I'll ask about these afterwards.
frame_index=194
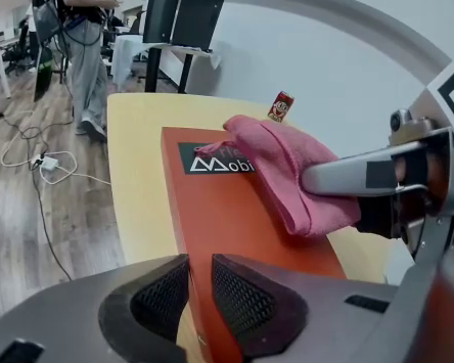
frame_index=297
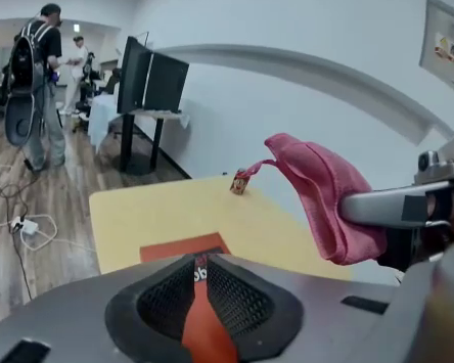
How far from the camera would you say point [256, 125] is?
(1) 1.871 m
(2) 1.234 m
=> 2
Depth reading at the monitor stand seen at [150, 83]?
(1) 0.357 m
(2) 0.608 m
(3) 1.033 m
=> 3
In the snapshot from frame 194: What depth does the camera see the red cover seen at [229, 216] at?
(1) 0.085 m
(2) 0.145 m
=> 2
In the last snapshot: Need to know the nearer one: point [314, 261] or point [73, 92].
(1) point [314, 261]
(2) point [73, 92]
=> 1
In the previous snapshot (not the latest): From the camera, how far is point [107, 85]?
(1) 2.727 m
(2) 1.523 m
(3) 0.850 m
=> 3
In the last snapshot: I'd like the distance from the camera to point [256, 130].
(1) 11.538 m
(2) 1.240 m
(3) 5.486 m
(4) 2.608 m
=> 2
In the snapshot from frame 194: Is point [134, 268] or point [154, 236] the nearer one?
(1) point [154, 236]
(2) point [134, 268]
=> 2
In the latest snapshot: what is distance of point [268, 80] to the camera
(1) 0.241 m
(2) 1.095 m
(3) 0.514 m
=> 2
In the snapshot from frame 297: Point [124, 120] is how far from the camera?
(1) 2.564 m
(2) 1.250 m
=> 2
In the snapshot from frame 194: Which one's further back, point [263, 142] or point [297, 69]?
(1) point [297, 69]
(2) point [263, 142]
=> 1
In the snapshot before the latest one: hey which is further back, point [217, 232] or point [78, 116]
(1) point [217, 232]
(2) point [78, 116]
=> 2
